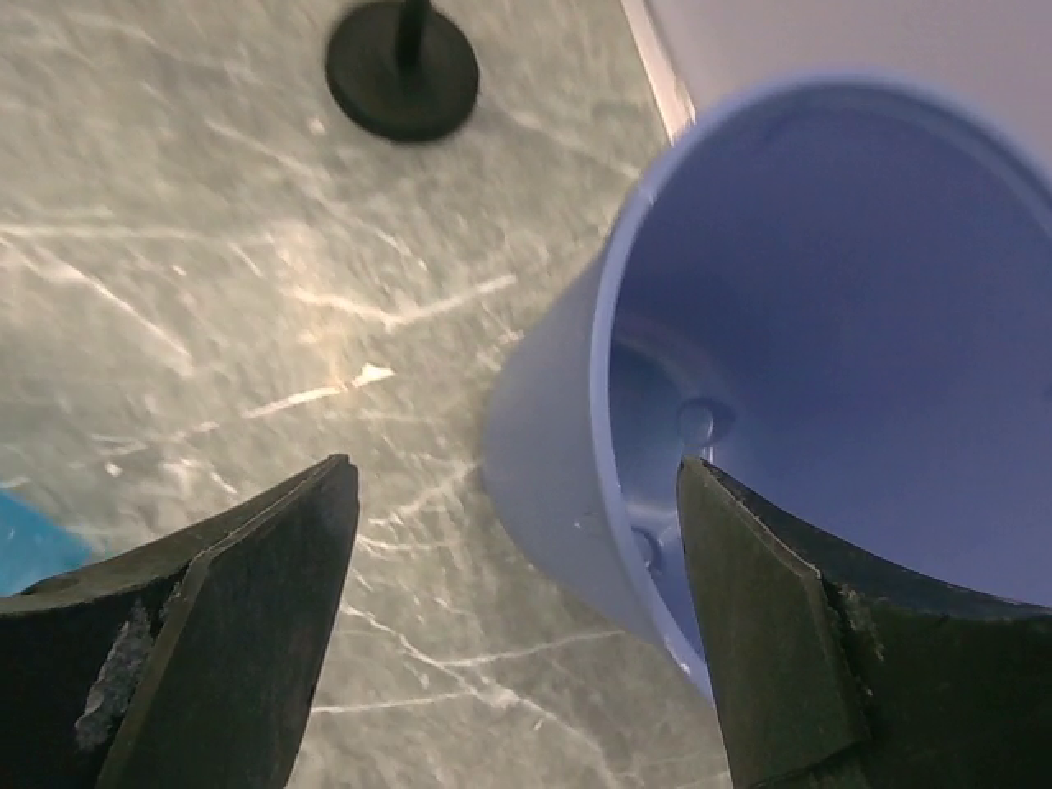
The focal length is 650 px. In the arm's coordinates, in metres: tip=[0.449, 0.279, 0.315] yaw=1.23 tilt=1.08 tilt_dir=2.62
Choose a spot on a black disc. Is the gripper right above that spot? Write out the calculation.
Black disc: at (406, 106)
Spot straight below the gripper: (391, 492)
Error right in the picture: about -0.003 m
Error up in the picture: about 0.268 m
Picture right, in the arm's axes = (cos(yaw), sin(yaw)) = (cos(1.23), sin(1.23)) = (0.334, 0.942)
Picture up, in the arm's axes = (-sin(yaw), cos(yaw)) = (-0.942, 0.334)
Move = error right * picture right + error up * picture up = -0.003 * (0.334, 0.942) + 0.268 * (-0.942, 0.334) = (-0.253, 0.087) m
Target = tip + move = (0.449, 0.279) + (-0.253, 0.087) = (0.196, 0.366) m
Length of the move = sqrt((-0.253)^2 + 0.087^2) = 0.268 m
Lined up (within 0.02 m)? 0.268 >= 0.02, so no
